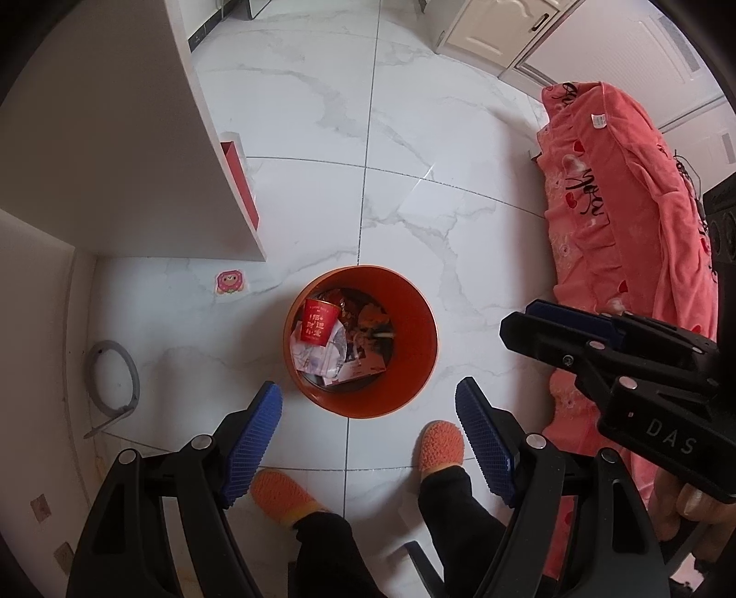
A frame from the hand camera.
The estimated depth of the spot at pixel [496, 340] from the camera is 28.3 inches.
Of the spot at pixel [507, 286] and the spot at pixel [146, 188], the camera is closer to the spot at pixel [146, 188].
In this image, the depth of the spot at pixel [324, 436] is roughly 23.9 inches.
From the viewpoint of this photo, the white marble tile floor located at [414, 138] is 28.3 inches away.
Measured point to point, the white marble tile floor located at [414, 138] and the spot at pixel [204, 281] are 27.7 inches apart.
